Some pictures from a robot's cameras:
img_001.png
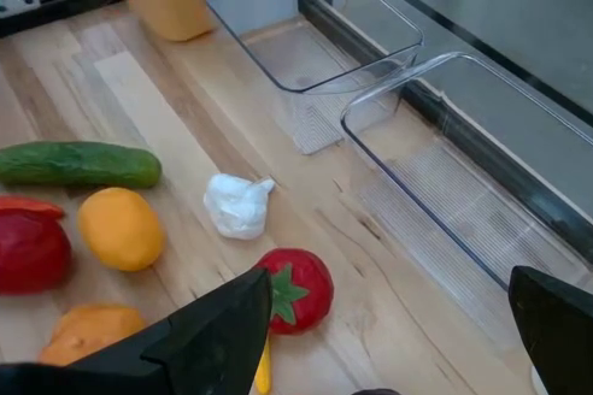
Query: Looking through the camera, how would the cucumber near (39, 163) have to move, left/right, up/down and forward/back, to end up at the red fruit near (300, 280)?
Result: 9.8 inches right / 3.8 inches down / 2.9 inches back
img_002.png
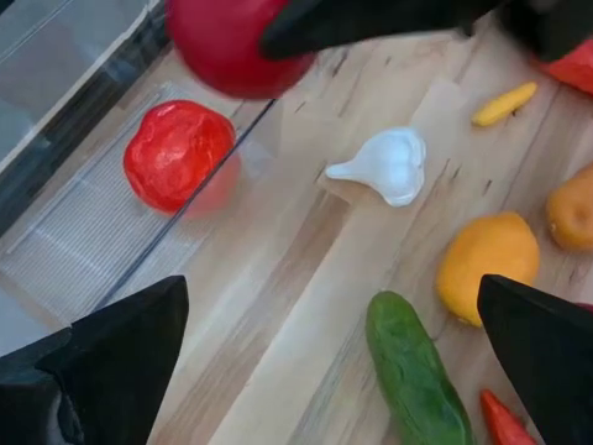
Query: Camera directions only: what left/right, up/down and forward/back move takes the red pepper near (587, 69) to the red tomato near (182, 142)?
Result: 12.3 inches left / 2.9 inches down / 2.4 inches back
